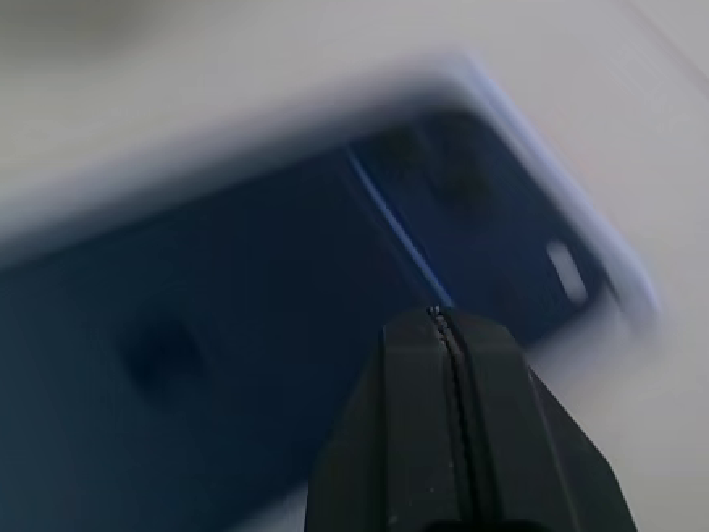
Estimate how far from the lens pixel (438, 405) is. (in inches) Reply in plain English.
In this image, the depth of pixel (438, 405) is roughly 2.6 inches.
Estimate how far from the lens pixel (477, 101) is. (in inches) Reply in plain English.
In this image, the depth of pixel (477, 101) is roughly 8.2 inches.
Estimate how far from the lens pixel (580, 468) is. (in inches) Reply in plain English.
In this image, the depth of pixel (580, 468) is roughly 2.5 inches.
Estimate how far from the lens pixel (472, 461) is. (in inches) Reply in plain English.
In this image, the depth of pixel (472, 461) is roughly 2.4 inches.
